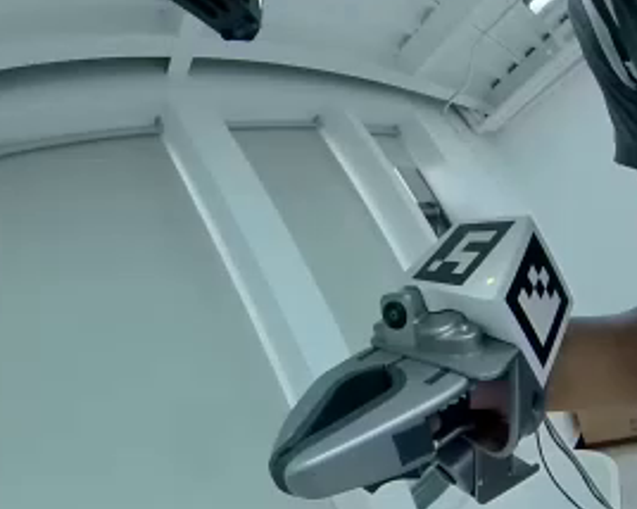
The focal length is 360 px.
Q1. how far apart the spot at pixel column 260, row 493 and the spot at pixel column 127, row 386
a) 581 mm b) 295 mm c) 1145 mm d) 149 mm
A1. a

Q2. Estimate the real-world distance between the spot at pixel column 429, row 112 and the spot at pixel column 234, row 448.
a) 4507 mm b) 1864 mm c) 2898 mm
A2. c

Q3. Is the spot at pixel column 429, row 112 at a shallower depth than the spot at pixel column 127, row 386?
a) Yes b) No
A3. b

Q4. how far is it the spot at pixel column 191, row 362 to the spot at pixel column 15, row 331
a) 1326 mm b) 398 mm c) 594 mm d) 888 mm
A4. c

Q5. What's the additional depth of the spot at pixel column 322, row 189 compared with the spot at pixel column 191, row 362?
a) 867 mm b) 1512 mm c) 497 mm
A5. a

